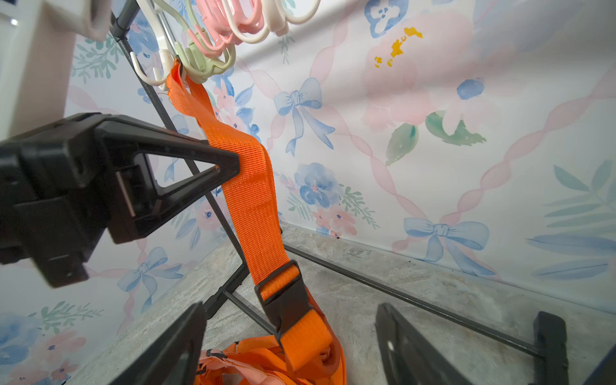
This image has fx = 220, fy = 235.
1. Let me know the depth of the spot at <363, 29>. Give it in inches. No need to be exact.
About 14 in.
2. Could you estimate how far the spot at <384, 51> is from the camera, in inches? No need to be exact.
About 14 in.
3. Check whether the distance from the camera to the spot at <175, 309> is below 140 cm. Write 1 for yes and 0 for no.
1
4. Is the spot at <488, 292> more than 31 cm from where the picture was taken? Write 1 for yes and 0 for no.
1
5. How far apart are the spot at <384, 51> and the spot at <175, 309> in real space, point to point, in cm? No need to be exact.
About 75 cm.
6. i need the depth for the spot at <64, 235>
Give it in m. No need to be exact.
About 0.10 m.
